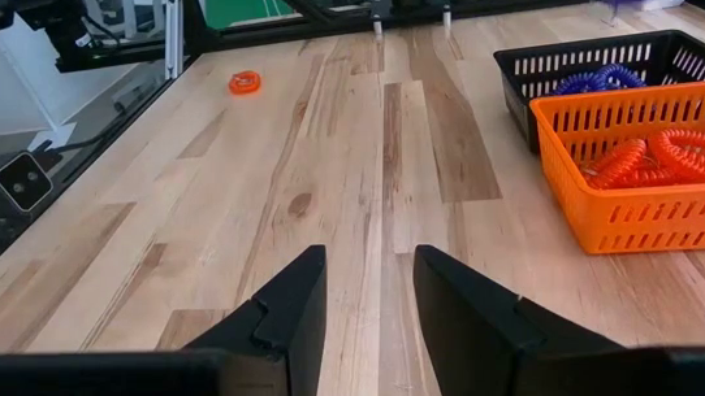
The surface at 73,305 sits 28 centimetres from the camera.
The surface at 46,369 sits 3 centimetres from the camera.
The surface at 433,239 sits 29 centimetres from the camera.
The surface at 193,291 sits 28 centimetres from the camera.
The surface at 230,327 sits 6 centimetres from the camera.
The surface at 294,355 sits 6 centimetres from the camera.
